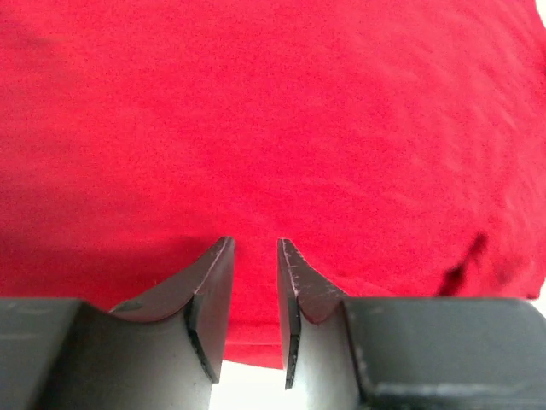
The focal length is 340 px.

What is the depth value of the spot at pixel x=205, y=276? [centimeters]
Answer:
10.3cm.
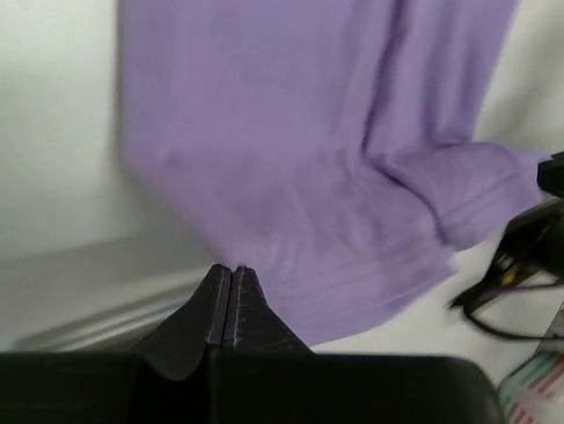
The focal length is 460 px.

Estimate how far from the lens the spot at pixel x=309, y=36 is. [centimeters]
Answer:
20.1cm.
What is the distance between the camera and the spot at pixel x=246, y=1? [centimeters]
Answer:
17.7cm.
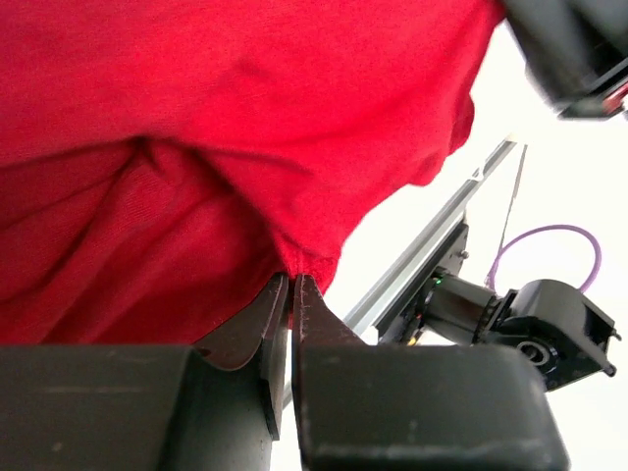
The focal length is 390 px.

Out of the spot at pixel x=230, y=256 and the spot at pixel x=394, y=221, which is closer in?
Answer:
The spot at pixel x=230, y=256.
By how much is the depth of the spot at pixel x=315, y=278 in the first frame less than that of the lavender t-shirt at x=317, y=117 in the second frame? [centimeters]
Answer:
12.7cm.
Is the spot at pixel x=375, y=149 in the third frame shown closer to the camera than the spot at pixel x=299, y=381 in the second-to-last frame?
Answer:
Nope.
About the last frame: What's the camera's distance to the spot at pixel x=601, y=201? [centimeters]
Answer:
51.3cm.
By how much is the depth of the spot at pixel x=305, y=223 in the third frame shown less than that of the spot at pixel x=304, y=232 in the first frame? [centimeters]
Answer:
4.7cm.
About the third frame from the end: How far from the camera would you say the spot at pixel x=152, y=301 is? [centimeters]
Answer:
8.0cm.
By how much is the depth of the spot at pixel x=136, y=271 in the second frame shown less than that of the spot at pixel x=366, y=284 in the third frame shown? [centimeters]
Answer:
8.0cm.
